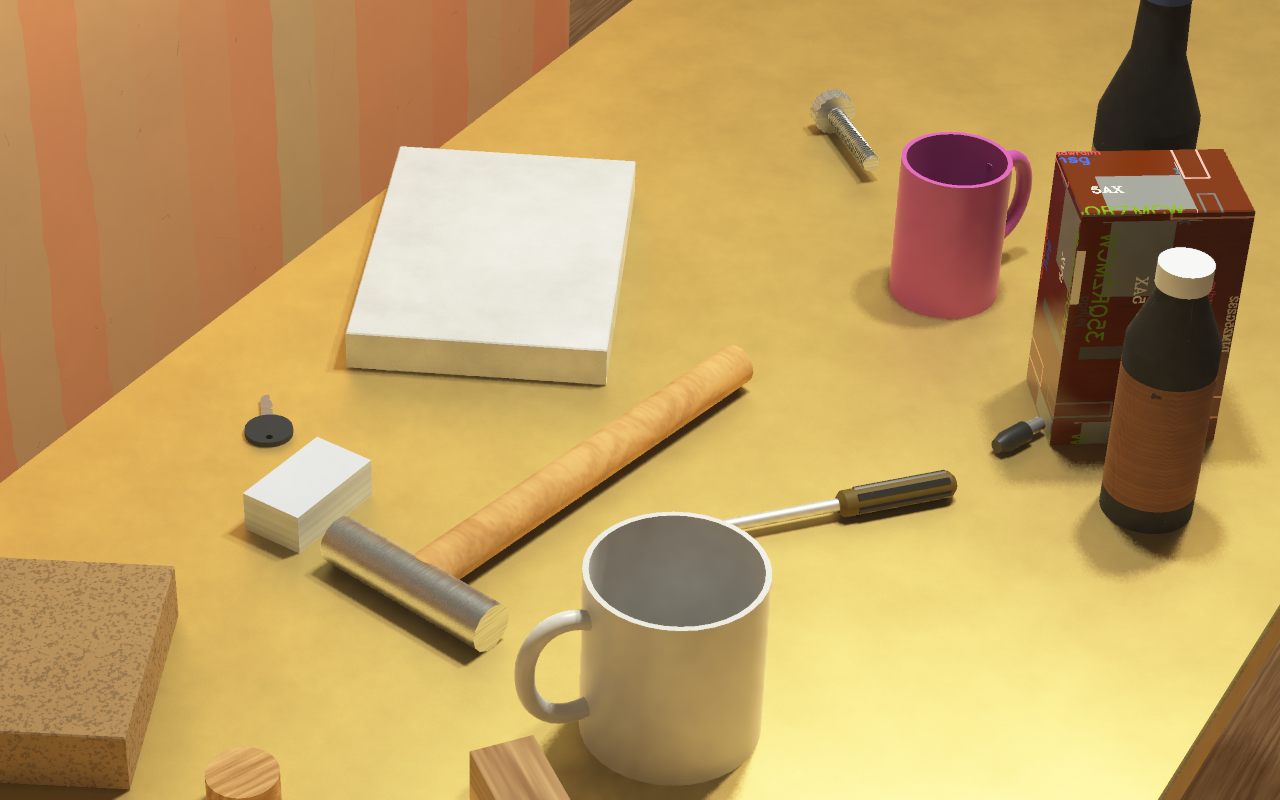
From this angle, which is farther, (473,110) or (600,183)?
(473,110)

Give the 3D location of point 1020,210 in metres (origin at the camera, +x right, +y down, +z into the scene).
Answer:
(0.236, -0.118, 1.732)

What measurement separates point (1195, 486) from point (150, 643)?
22.43 inches

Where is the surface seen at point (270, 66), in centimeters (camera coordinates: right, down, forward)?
(-27.3, -24.7, 206.2)

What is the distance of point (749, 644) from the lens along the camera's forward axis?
1.32m

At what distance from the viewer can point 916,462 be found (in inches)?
61.98

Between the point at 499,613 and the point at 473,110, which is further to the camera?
the point at 473,110

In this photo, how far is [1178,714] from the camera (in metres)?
1.41

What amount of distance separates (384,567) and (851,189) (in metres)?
0.51

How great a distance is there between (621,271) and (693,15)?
1.196 ft

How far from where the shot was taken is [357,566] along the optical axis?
1456 mm

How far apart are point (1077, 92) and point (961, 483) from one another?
18.61 inches

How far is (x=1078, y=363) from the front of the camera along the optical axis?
5.115 ft

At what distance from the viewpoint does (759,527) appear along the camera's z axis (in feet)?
4.99

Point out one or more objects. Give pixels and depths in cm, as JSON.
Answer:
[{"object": "bolt", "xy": [839, 120], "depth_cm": 185.3}, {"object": "key", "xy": [268, 427], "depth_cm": 157.7}]

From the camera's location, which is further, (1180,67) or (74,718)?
(1180,67)

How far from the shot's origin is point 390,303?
1645mm

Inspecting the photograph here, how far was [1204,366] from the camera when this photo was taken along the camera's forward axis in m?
1.47
